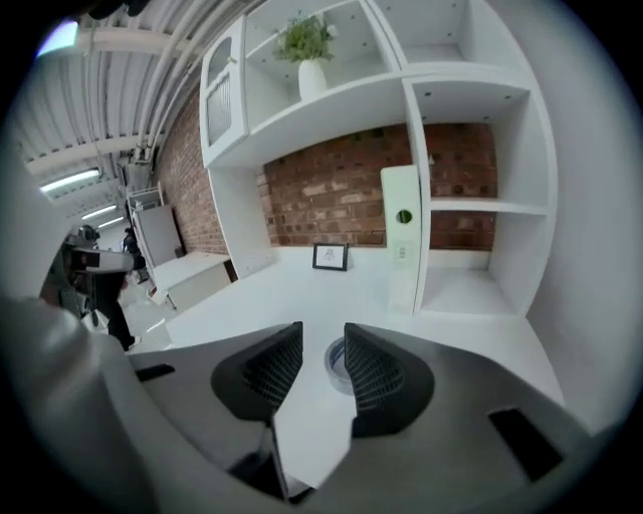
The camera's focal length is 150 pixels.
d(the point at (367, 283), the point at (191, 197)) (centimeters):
193.5
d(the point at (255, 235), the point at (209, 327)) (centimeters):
48.5
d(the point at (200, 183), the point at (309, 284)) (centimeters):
147.3
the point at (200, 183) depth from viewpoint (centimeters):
113.9
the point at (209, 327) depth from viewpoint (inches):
14.5
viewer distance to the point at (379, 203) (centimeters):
56.7
